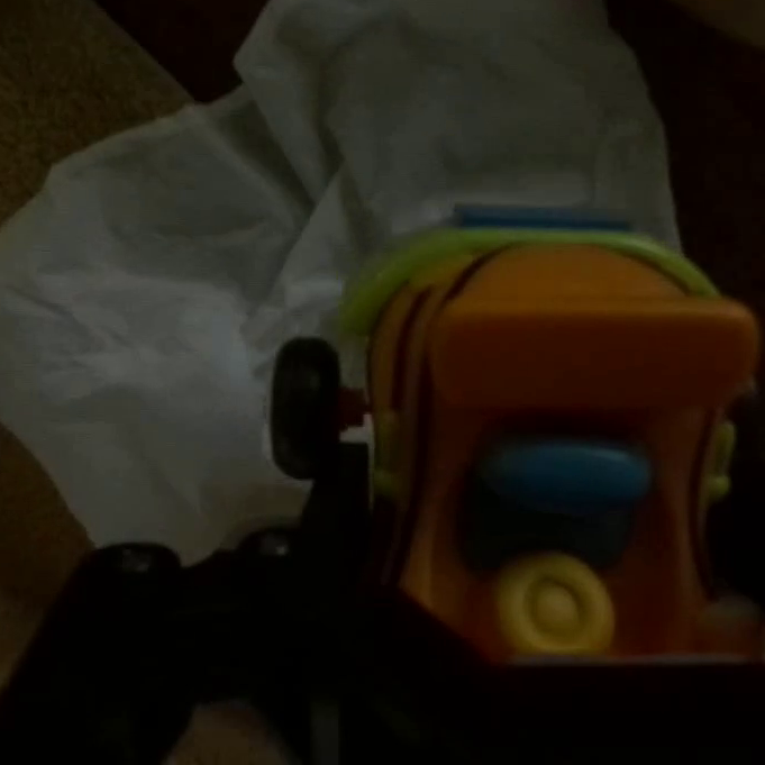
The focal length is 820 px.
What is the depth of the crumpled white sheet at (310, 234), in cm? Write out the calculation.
Real size ≈ 17.2 cm
Edges: (18, 437), (610, 27)
Apparent size = √((610 − 18)² + (437 − 27)²) = 720 px
Distance from the camera = focal length × real size / apparent size = 820 × 17.2 / 720 = 19.6 cm
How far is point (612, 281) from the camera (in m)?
0.129
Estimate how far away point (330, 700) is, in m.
0.100
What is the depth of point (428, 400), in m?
0.131
